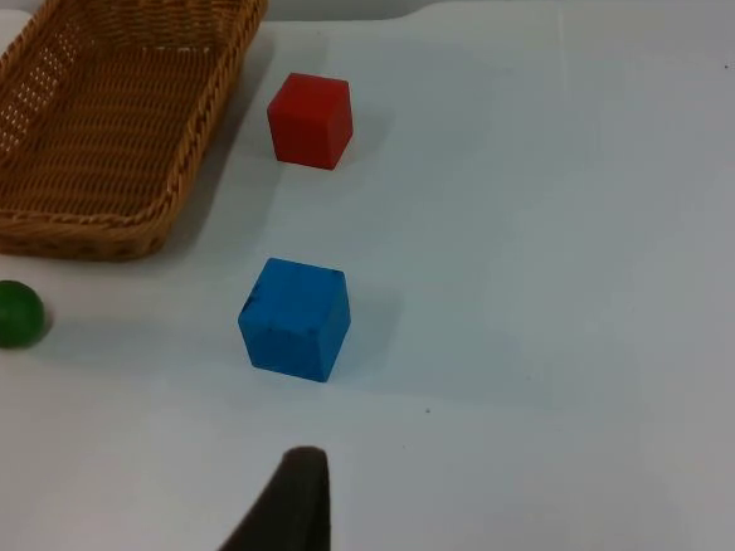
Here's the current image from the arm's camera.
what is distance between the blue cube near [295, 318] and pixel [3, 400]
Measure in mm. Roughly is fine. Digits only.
192
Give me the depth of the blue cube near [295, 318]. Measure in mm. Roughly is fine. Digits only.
428
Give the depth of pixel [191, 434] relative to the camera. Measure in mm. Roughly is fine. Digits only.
441
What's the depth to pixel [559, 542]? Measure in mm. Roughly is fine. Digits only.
384
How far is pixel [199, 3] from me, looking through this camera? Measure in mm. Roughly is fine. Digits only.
659
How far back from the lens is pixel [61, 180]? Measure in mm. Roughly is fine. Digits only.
578
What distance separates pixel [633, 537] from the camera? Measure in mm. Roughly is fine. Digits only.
384
